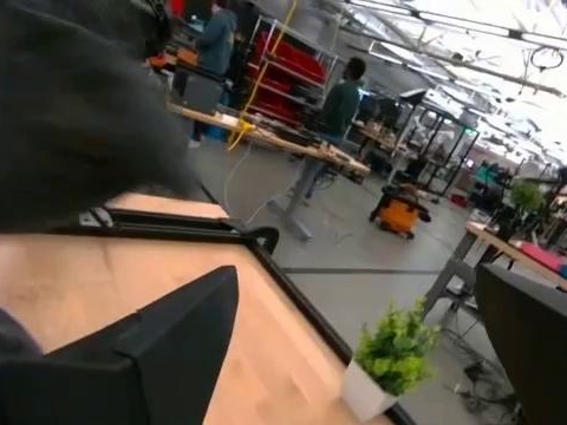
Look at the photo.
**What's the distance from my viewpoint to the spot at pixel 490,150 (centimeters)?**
468.3

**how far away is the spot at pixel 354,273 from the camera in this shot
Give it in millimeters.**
2961

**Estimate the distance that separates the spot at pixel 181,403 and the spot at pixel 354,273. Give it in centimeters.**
297.6

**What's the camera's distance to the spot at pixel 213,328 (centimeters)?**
9.0

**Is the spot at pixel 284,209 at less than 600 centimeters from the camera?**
Yes

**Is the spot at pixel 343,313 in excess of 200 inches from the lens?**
No

